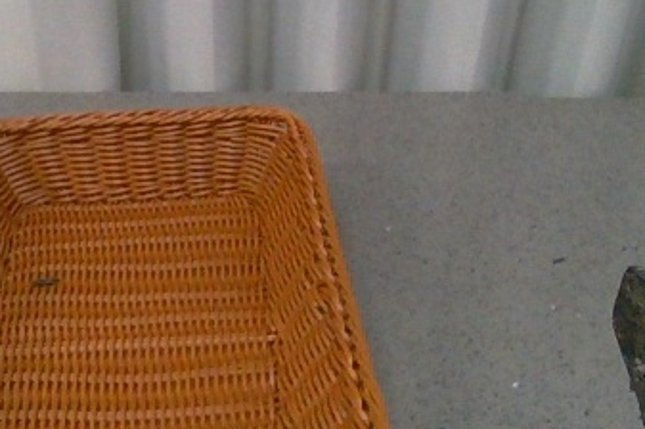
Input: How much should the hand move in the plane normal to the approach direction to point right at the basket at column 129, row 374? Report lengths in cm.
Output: left: 6.1 centimeters, down: 26.6 centimeters
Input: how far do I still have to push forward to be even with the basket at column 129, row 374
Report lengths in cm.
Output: 21.7 centimeters
